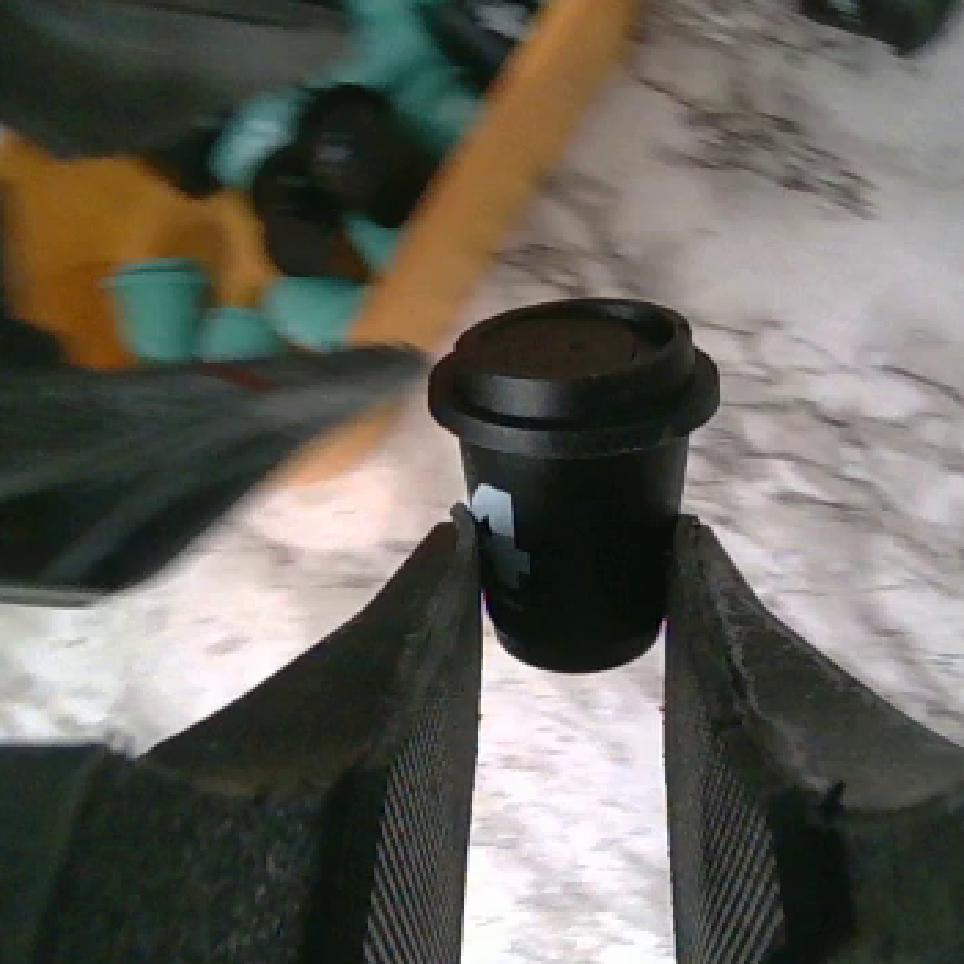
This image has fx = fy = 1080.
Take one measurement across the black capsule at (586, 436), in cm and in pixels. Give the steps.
Real span ~ 4.9 cm
Opposite edges: (548, 302), (648, 648)
Span in the image = sqrt((648 - 548)**2 + (648 - 302)**2) = 360 px
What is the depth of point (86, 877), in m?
0.038
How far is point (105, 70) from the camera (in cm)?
21.4
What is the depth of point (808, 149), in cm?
33.8
